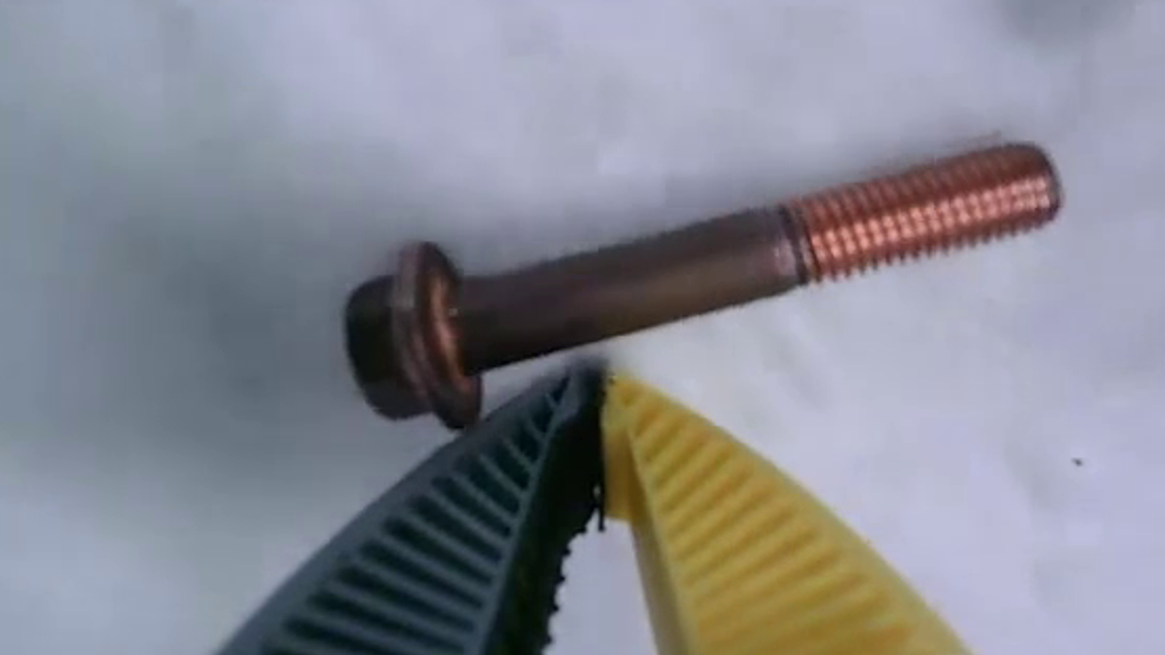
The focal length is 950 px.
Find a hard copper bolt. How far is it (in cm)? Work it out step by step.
Pixel: (687, 273)
Opposite edges: (351, 366), (975, 149)
Apparent size = sqrt((975 - 351)**2 + (366 - 149)**2) = 661 px
Real size ~ 7.3 cm
Distance from the camera = focal length * real size / apparent size = 950 * 7.3 / 661 = 10.5 cm
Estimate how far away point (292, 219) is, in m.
0.10
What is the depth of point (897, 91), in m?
0.10
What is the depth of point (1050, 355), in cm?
11.8
